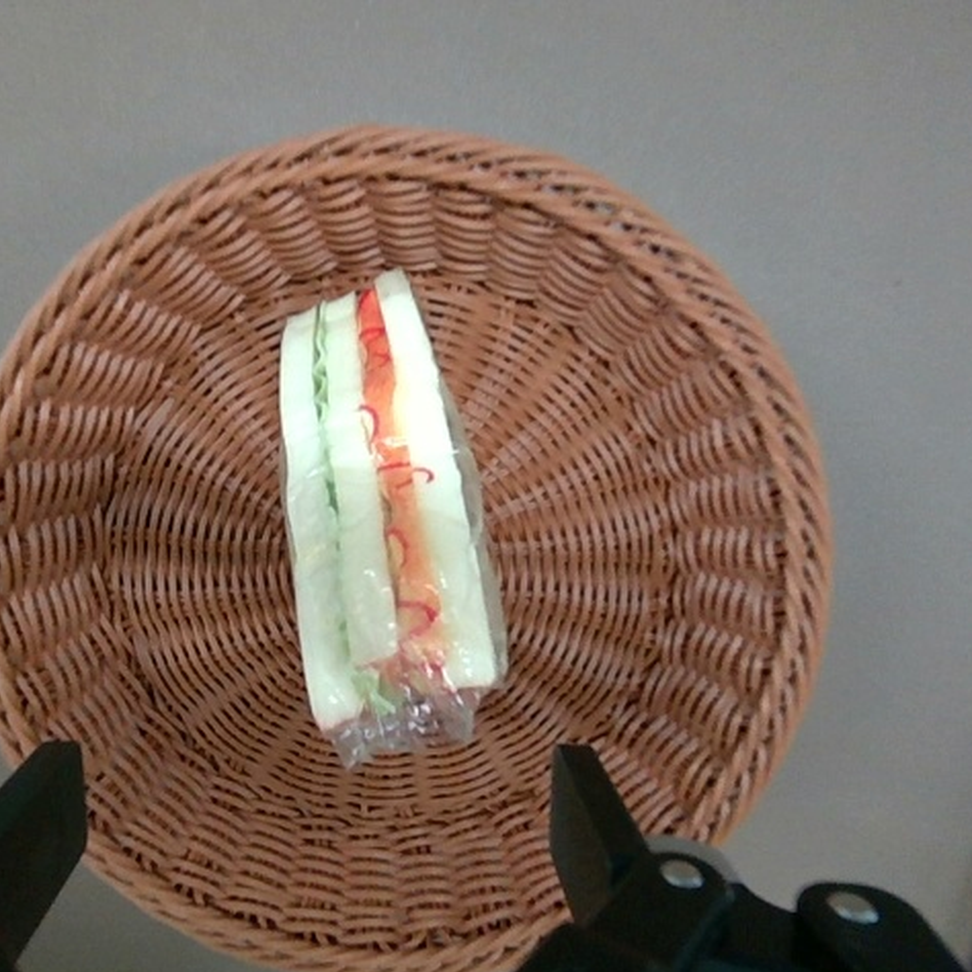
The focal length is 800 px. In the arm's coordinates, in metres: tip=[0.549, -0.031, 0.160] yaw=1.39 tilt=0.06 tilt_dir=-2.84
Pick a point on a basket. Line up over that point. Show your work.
Basket: pixel (630, 400)
Where the gripper would land: (335, 708)
Error right in the picture ≈ 0.103 m
Error up in the picture ≈ 0.073 m
Picture right, in the arm's axes = (cos(yaw), sin(yaw)) = (cos(1.39), sin(1.39)) = (0.180, 0.984)
Picture up, in the arm's axes = (-sin(yaw), cos(yaw)) = (-0.984, 0.180)
Move = error right × picture right + error up × picture up = 0.103 × (0.180, 0.984) + 0.073 × (-0.984, 0.180) = (-0.053, 0.114) m
New position = tip + move = (0.549, -0.031) + (-0.053, 0.114) = (0.496, 0.083) m
Distance to move = √((-0.053)² + 0.114²) = 0.126 m
Lined up already (within 0.02 m)? 0.126 ≥ 0.02, so no
